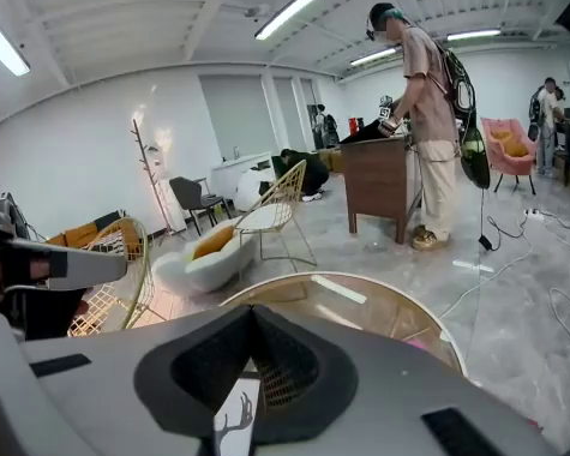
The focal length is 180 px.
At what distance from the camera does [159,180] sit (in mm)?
2189

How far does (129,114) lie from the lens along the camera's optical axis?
183.8cm

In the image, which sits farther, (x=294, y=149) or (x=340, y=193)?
(x=294, y=149)

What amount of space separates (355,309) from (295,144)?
4.294 m

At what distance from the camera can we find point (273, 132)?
12.362 feet

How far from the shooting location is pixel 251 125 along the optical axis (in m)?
3.370

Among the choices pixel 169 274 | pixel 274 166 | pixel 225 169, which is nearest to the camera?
pixel 169 274

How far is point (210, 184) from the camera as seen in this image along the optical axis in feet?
9.769

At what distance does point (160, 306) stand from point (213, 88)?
3610 millimetres

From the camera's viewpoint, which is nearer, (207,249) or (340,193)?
(207,249)

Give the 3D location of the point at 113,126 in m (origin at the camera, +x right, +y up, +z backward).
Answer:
(-2.501, 1.529, -1.729)

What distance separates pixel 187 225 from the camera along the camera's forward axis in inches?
107.66

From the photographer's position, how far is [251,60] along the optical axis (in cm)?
279.8

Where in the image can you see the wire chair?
(145, 276)

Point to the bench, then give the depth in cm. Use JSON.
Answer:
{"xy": [383, 307], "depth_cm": 44.2}

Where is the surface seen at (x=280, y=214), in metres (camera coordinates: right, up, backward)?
(-0.026, 0.078, -1.032)

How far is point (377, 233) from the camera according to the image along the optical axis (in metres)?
1.478

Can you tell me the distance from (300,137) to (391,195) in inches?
144.91

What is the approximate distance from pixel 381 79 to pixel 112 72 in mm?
5826
